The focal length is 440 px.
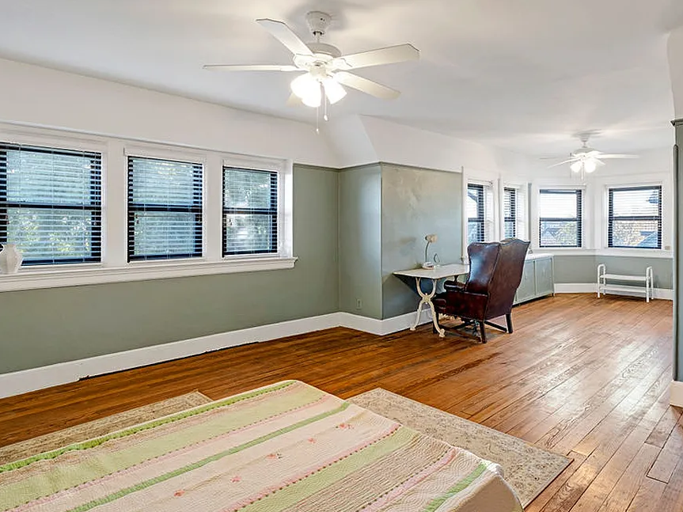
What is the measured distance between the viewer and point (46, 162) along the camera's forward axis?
4.03m

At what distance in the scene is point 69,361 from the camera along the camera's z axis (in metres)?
4.06

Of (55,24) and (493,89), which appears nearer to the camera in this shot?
(55,24)

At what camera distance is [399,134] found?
18.3ft

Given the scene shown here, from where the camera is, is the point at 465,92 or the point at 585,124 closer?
the point at 465,92

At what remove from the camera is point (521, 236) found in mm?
8383

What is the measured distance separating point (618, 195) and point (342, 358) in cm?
669

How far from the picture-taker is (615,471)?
2.38 m

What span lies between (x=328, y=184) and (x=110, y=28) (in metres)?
3.29

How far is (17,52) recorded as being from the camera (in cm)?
344

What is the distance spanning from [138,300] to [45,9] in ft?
8.41

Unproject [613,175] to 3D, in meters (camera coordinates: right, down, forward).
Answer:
(5.13, -1.52, 8.01)

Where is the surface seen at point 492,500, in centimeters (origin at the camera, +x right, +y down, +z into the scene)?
(49, 79, 141)

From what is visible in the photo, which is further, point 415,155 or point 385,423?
point 415,155

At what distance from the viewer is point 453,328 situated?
18.4 ft

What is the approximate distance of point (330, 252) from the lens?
6.03 m

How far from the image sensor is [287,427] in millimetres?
1789

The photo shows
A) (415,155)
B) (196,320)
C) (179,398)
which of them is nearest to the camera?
(179,398)

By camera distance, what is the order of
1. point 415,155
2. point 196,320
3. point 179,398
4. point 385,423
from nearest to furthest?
point 385,423 → point 179,398 → point 196,320 → point 415,155

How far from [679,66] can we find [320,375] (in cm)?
368

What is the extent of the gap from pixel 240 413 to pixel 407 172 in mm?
4463

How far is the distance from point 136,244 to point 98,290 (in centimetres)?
58

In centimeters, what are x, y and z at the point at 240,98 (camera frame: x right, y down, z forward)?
(-100, -159, 454)
